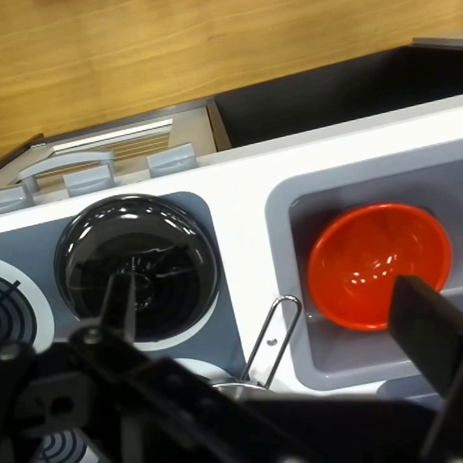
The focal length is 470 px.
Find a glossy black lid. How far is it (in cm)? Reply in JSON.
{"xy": [133, 233], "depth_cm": 32.3}
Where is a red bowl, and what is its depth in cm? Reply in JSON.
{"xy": [384, 242], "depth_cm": 37.4}
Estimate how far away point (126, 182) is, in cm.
33.2
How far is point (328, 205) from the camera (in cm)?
34.9
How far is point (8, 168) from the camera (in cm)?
56.5
